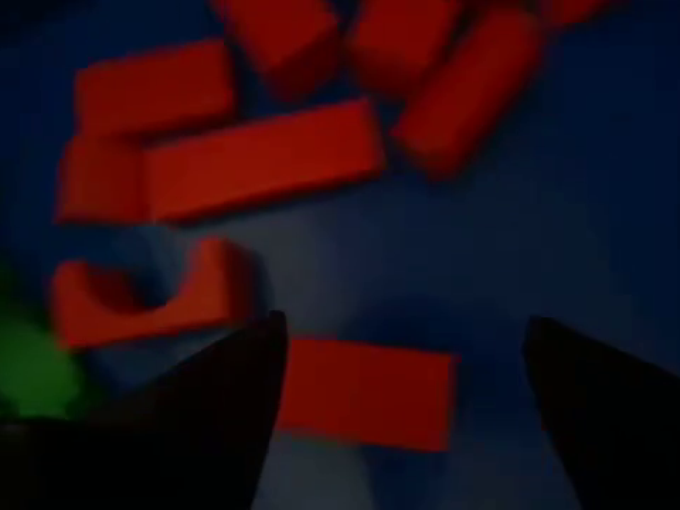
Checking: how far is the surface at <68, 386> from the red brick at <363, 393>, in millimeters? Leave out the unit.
115
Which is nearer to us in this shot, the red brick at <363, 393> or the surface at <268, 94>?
red brick at <363, 393>
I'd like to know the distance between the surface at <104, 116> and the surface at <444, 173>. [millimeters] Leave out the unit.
137
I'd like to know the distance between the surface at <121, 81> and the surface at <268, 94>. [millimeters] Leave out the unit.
59
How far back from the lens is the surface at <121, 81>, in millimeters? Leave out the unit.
187
